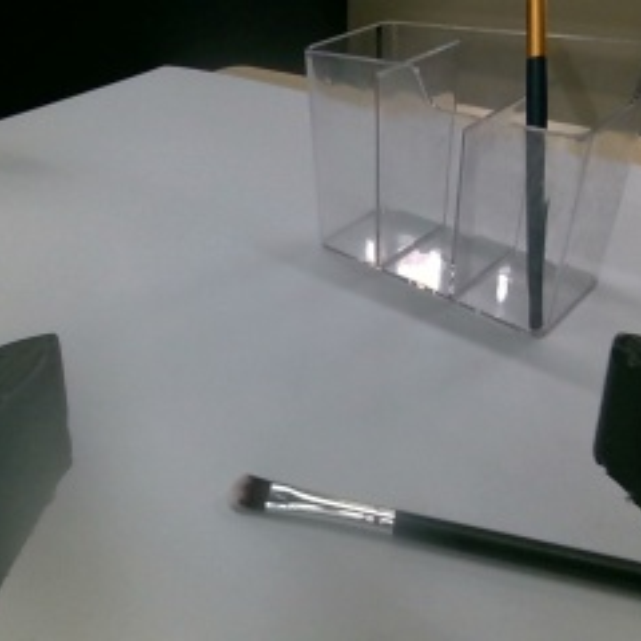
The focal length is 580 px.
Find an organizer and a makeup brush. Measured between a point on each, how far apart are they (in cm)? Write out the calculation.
Organizer: pixel (431, 153), depth ≈ 22.8 cm
Makeup brush: pixel (265, 498), depth ≈ 18.6 cm
Gap in the image plane ≈ 13.8 cm
Depth gap = 22.8 − 18.6 = 4.2 cm
Straight-line distance = √(gap in the image plane² + depth gap²) = √(13.8² + 4.2²) = 14.4 cm
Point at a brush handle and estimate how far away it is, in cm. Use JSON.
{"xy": [620, 572], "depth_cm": 15.2}
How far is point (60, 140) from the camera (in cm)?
49.6
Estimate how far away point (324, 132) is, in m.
0.267
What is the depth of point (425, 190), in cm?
23.8
